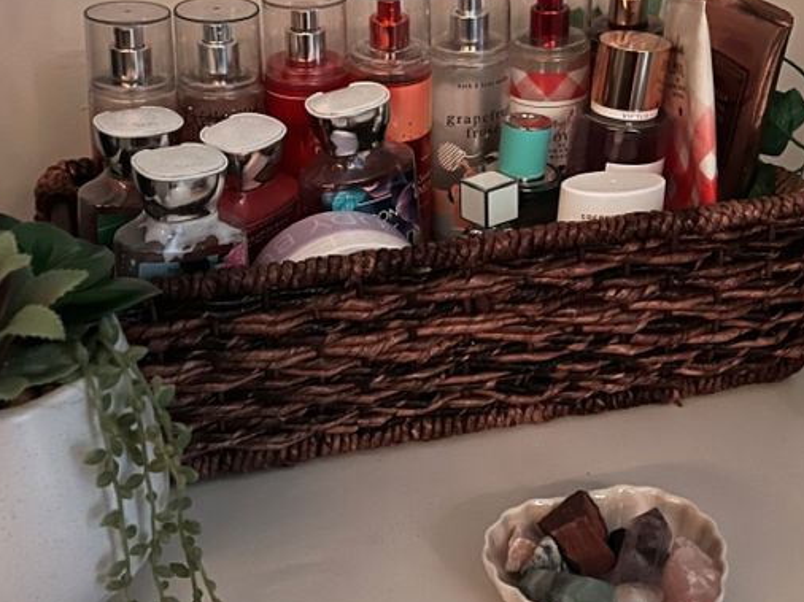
What's the depth of the perfume bottle located at (467,80) in this frame (meters)? 1.100
Distance of the wicker basket from the lens (meters)? 1.010
Report the point-to-point distance between the heart-shaped ceramic dish located at (615,517) and the perfume bottle located at (467,80). (in meters) 0.267
camera to the heart-shaped ceramic dish distance pls
(in meters) 0.984
Say how far pixel (803,259) is from pixel (763,455). (in meters) 0.106
What's the distance from my viewpoint to pixel (803,259) (meters)? 1.049
Work out how far pixel (363,402) is from the camera's viewpoint. (in meters) 1.024
